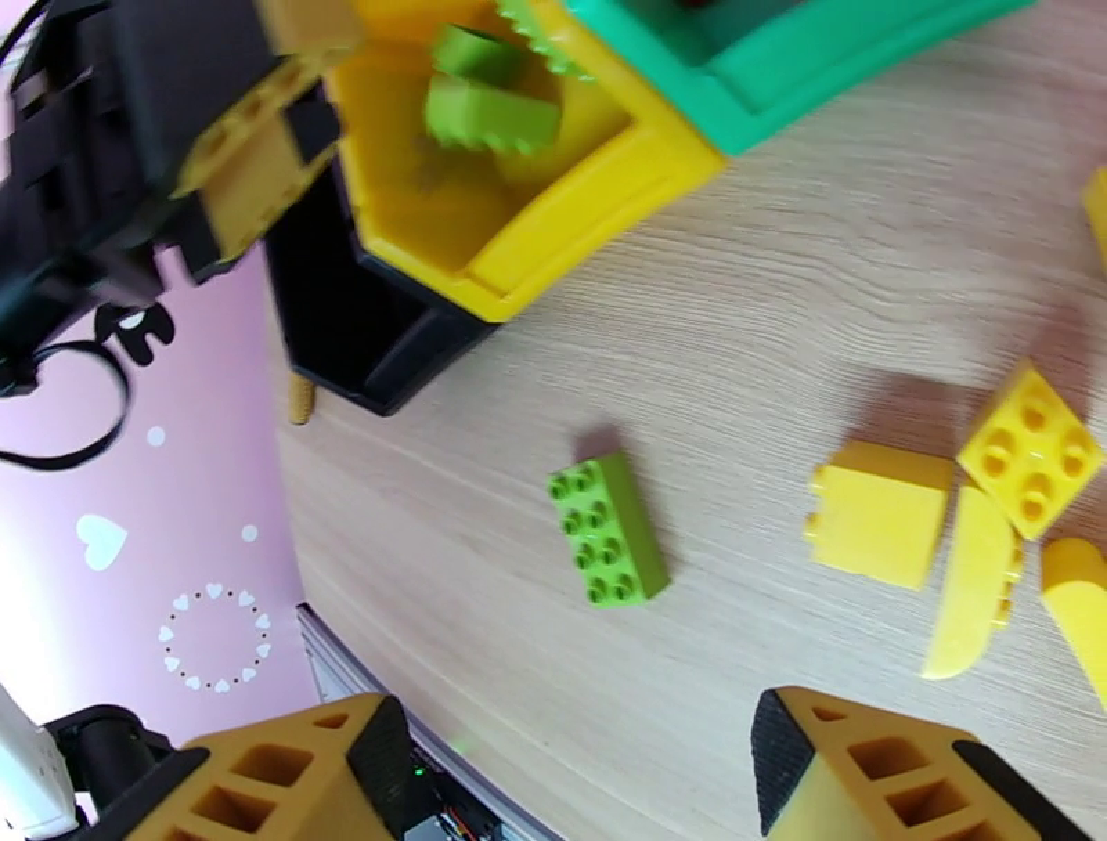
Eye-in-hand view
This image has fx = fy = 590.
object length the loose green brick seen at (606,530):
63 millimeters
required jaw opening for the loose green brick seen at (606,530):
37 millimeters
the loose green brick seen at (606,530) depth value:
237 millimeters
